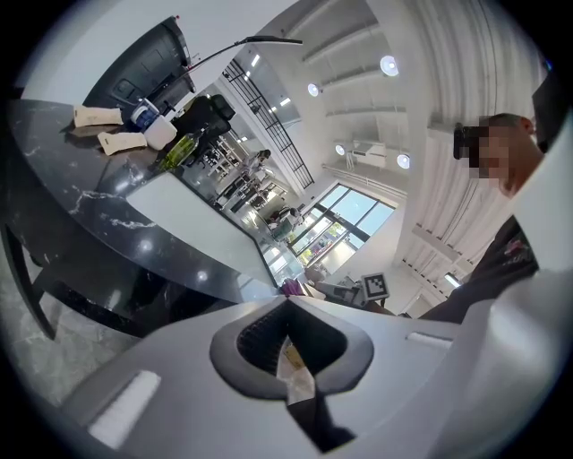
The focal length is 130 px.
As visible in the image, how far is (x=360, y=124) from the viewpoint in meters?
3.704

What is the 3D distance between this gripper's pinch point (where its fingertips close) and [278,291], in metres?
0.317

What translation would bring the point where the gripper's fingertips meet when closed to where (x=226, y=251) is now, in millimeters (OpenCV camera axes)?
(-163, 4, 222)

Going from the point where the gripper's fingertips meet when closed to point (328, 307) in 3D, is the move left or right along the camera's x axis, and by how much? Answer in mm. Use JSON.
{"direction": "right", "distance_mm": 21}

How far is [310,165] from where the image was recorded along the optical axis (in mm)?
6031

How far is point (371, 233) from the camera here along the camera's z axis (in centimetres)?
400.4

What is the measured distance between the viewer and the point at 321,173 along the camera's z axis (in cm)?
646.1

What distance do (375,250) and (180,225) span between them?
4.453 metres

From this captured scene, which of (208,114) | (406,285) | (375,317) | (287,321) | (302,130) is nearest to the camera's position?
(375,317)

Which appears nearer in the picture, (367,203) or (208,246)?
(208,246)

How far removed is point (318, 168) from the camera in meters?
6.216

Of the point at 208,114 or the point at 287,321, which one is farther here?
the point at 208,114

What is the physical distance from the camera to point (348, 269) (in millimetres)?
3714

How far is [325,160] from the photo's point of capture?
605.5 centimetres

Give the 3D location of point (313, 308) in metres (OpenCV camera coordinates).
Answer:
(0.019, 0.053, 0.081)

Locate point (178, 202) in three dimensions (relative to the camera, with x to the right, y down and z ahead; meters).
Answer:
(-0.264, -0.067, 0.280)

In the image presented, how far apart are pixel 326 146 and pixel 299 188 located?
234.8cm

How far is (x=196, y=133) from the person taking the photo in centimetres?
35.3

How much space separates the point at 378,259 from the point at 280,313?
4332 mm

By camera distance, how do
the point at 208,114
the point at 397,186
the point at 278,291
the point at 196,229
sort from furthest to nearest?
1. the point at 397,186
2. the point at 208,114
3. the point at 278,291
4. the point at 196,229

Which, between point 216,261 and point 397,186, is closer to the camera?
point 216,261

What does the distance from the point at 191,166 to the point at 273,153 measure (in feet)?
15.487

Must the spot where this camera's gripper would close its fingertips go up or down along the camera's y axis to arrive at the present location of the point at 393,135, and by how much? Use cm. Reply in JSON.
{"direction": "up", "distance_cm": 293.6}

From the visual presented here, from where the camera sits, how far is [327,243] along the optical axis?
469.0 cm

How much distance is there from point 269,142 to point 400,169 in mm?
4910

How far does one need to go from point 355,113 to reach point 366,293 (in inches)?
223.97

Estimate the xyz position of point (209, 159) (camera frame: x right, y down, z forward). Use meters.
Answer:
(-2.444, -2.245, 3.696)
